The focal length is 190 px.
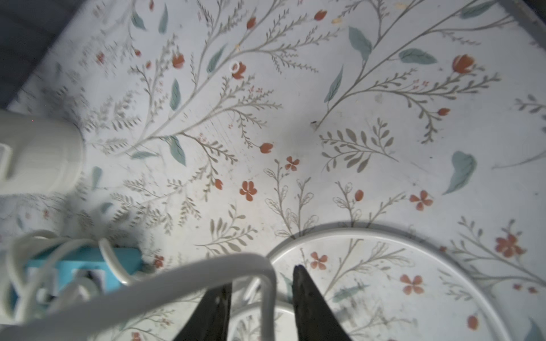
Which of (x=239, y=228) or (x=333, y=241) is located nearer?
(x=333, y=241)

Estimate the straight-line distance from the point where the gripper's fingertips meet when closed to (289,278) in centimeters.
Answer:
7.6

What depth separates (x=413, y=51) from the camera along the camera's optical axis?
0.134m

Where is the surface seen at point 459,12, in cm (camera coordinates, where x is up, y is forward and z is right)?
(9.5, 12.6, 12.9)

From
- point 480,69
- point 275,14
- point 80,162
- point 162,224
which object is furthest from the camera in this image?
point 80,162

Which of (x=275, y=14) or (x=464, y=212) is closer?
(x=464, y=212)

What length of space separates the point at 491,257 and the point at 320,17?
19.5 cm

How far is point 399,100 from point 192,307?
248 millimetres

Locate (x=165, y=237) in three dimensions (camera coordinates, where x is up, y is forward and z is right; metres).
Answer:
(-0.069, 0.202, -0.105)

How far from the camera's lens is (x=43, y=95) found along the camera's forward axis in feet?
0.917

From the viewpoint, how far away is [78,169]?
0.244 metres

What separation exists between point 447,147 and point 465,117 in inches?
0.79

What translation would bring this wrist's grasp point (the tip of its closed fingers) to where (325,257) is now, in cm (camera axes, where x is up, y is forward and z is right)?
(-1.6, 5.6, 4.7)

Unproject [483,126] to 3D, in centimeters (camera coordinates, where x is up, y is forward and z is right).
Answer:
(2.4, 12.1, 13.9)

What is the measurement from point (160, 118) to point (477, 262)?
0.283 m

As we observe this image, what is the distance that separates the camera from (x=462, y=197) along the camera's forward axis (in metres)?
0.124

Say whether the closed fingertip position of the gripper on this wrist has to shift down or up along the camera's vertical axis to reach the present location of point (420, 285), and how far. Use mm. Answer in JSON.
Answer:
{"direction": "down", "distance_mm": 24}

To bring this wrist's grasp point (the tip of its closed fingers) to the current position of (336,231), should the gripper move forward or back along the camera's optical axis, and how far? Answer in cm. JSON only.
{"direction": "forward", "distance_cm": 5.1}

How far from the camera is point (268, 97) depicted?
0.168 meters

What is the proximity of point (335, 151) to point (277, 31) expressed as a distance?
0.109 meters

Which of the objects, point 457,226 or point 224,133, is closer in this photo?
point 457,226

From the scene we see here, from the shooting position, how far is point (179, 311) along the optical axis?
0.640 ft

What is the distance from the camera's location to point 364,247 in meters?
0.142

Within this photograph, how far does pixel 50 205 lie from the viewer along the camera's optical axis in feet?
0.881

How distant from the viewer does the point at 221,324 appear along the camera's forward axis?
67 mm

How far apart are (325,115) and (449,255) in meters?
0.121

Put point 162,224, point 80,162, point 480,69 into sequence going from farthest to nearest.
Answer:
point 80,162 → point 162,224 → point 480,69
